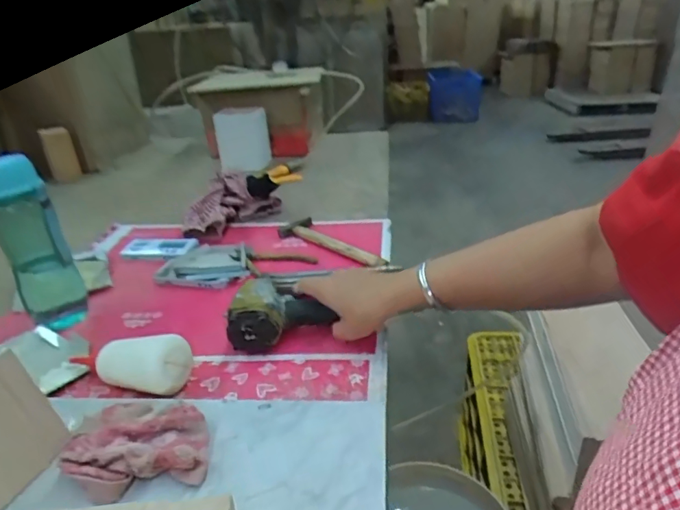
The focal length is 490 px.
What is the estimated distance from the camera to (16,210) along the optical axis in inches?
24.76

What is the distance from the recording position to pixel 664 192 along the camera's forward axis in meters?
0.28

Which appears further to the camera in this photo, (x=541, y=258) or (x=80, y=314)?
(x=80, y=314)

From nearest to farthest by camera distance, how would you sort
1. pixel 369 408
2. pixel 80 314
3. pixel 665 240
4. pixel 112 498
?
pixel 665 240 < pixel 112 498 < pixel 369 408 < pixel 80 314

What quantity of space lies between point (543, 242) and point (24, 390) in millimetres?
487

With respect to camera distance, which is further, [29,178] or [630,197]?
[29,178]

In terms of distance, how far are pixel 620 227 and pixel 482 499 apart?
1.940 feet

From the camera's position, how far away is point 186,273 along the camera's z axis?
792 millimetres

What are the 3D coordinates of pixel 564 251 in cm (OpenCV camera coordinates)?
(19.6, -0.3, 41.8)

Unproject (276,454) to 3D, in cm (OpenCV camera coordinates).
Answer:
(-5.8, 18.3, 44.6)

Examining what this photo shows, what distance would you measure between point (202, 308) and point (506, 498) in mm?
602

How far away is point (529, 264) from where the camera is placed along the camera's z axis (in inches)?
17.21

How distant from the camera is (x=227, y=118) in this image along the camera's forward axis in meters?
1.27

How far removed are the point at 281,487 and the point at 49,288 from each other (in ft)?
1.57

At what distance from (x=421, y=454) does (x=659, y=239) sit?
3.692 feet

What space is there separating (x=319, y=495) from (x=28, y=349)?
0.47 meters

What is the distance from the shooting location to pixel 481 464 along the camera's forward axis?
0.97 meters

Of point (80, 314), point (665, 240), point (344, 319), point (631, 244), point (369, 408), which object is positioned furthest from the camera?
point (80, 314)

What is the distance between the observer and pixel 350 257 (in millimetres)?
794

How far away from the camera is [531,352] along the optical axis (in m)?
0.74

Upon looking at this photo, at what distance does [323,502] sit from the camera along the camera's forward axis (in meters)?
0.40

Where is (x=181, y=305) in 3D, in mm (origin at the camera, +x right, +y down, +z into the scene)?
(-231, 74, 718)

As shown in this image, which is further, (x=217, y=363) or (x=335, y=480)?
(x=217, y=363)
